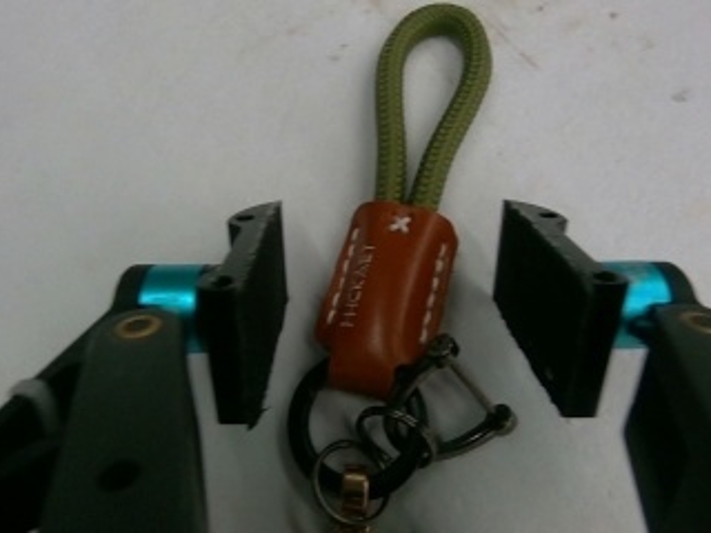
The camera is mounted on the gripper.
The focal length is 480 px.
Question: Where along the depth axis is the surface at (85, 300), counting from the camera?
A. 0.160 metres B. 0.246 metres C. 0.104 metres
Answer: C.

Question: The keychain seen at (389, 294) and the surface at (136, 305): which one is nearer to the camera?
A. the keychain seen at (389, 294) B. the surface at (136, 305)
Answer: B.

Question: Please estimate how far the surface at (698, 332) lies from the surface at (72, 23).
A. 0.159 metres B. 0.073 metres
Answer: A.

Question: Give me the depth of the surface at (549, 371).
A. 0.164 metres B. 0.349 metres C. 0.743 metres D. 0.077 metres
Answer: D.

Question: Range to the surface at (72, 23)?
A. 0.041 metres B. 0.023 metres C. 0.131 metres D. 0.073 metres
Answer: C.

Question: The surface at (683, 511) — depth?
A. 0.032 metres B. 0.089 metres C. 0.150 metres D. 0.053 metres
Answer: D.

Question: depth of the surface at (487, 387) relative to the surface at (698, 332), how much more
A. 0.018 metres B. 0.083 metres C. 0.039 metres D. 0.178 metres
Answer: C.

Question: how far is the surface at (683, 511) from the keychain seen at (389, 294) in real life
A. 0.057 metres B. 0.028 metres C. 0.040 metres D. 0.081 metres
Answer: A.

